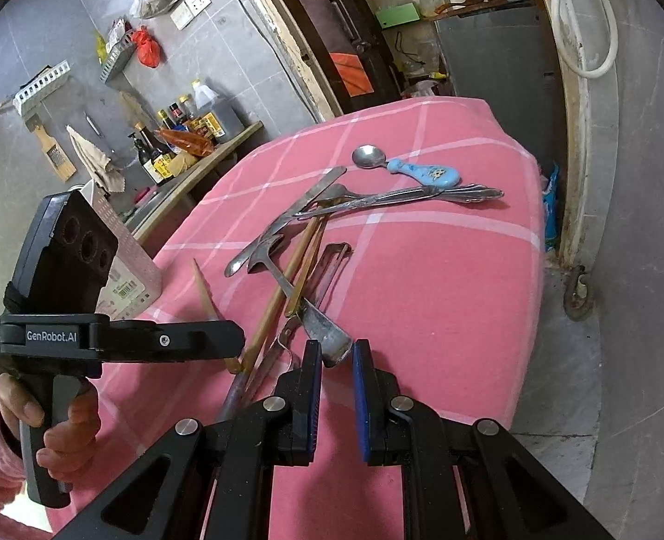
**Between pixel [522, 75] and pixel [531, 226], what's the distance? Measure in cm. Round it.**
About 103 centimetres, straight-line.

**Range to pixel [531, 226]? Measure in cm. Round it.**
Maybe 13 centimetres.

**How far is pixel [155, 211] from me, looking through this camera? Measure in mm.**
Maybe 636 millimetres.

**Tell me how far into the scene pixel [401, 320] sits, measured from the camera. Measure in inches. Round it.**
About 5 inches.

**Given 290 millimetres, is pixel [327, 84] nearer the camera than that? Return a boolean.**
false

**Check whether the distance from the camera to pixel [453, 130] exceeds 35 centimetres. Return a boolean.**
false

